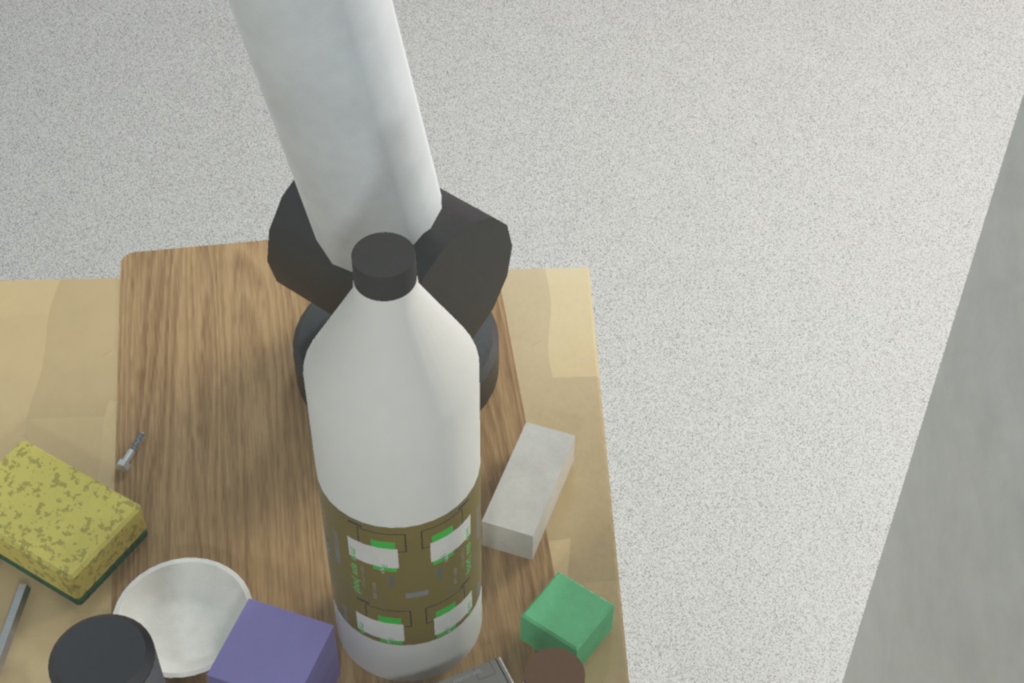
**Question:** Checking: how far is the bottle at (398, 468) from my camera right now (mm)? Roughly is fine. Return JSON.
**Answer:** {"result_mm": 810}

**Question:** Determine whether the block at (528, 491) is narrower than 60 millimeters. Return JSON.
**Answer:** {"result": true}

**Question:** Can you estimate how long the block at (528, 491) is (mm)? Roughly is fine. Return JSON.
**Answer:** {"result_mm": 87}

